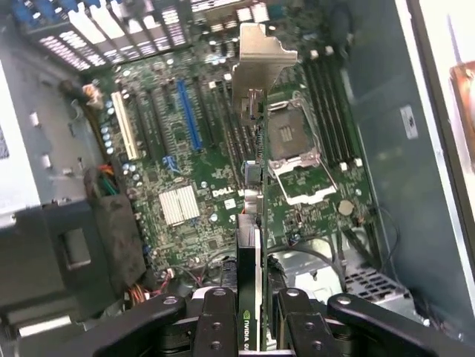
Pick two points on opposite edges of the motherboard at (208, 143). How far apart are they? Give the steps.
Real size ≈ 30.9 cm
Edges: (118, 165), (348, 110)
Apparent size = √((348 - 118)² + (165 - 110)²) = 236 px
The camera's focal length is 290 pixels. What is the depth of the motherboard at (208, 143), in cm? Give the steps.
Depth = focal length × real size / apparent size = 290 × 30.9 / 236 = 38.0 cm
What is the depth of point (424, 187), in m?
0.270
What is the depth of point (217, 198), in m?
0.383
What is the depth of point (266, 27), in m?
0.379
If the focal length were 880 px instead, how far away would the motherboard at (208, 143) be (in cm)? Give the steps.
Depth = focal length × real size / apparent size = 880 × 30.9 / 236 = 115.2 cm
